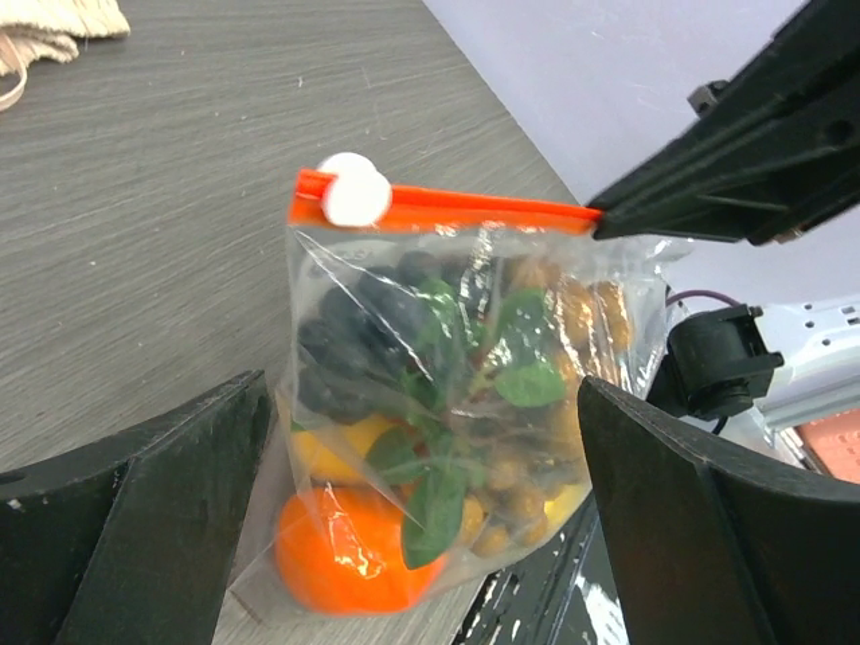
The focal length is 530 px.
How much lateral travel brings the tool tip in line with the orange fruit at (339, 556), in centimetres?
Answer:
left 3.6 centimetres
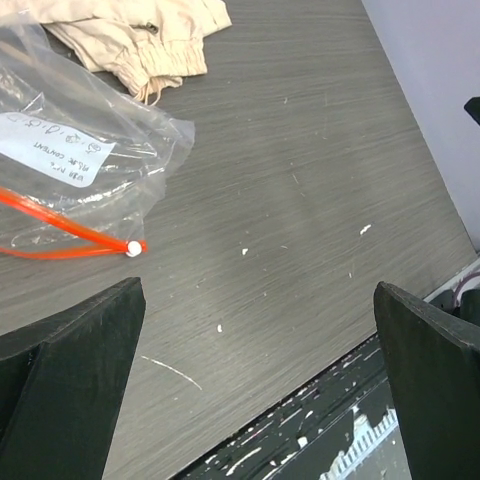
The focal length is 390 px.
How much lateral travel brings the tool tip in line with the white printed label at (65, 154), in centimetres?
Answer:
left 17.4 centimetres
